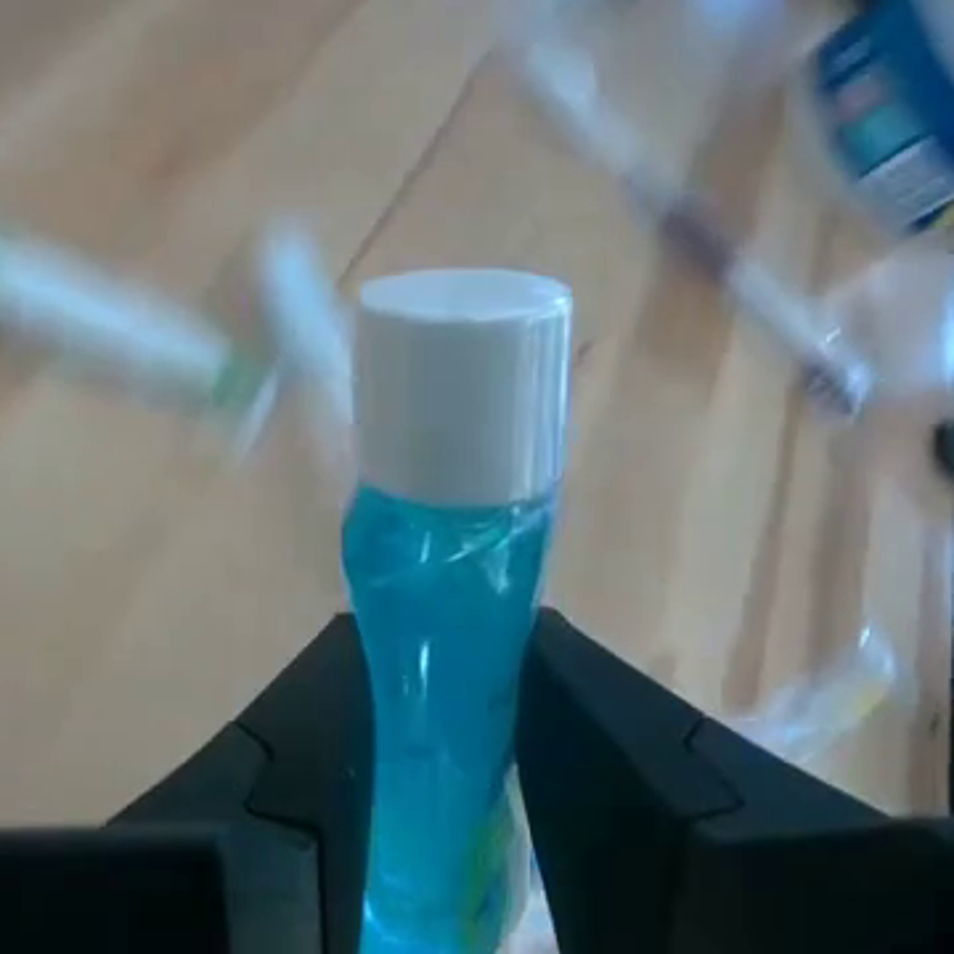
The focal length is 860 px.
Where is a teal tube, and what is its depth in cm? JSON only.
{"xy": [446, 695], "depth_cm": 9.3}
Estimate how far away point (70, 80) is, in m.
0.212
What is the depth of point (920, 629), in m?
0.327
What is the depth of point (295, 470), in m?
0.210
